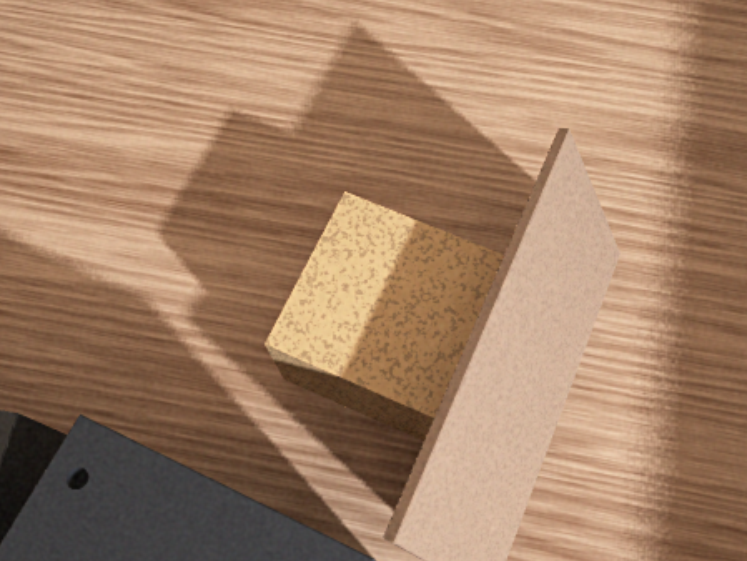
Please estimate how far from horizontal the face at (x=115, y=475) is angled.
0°
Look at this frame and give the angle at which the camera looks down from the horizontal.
68°
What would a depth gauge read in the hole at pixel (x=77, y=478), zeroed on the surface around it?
7 mm
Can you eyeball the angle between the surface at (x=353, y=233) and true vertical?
90°
